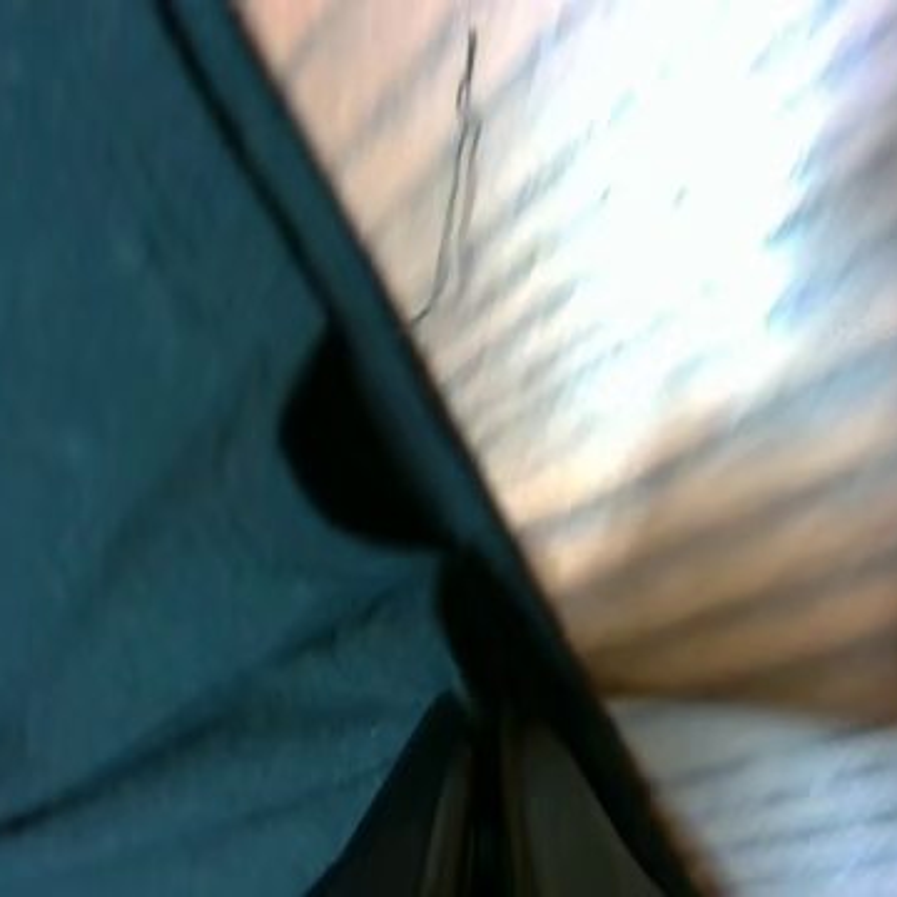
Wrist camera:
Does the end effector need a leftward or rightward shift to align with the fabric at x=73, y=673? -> The answer is left.
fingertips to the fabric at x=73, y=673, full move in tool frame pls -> It's 7.8 cm left, 3.1 cm down and 4.8 cm forward.
